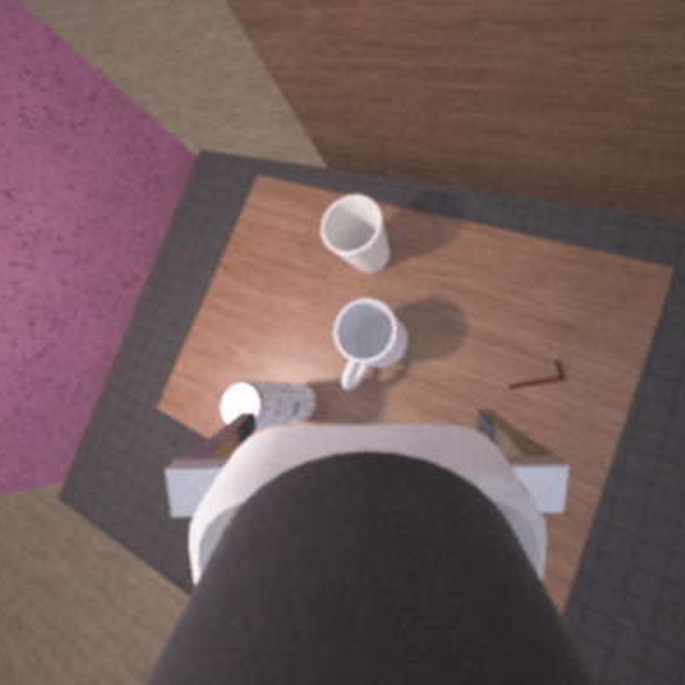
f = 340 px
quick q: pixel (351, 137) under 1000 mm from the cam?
Yes.

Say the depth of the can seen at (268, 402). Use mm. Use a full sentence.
The z-distance from the camera to the can seen at (268, 402) is 365 mm.

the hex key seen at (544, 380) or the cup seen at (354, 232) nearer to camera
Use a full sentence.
Of the hex key seen at (544, 380) and the cup seen at (354, 232), the lower depth value goes to the hex key.

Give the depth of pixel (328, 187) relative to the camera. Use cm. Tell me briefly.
Pixel (328, 187) appears at a camera distance of 51.7 cm.

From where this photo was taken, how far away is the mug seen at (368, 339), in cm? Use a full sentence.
In this image, the depth of the mug seen at (368, 339) is roughly 45.9 cm.

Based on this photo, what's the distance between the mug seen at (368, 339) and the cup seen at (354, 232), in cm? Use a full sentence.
In the real scene, the mug seen at (368, 339) and the cup seen at (354, 232) are separated by 14.9 cm, point to point.

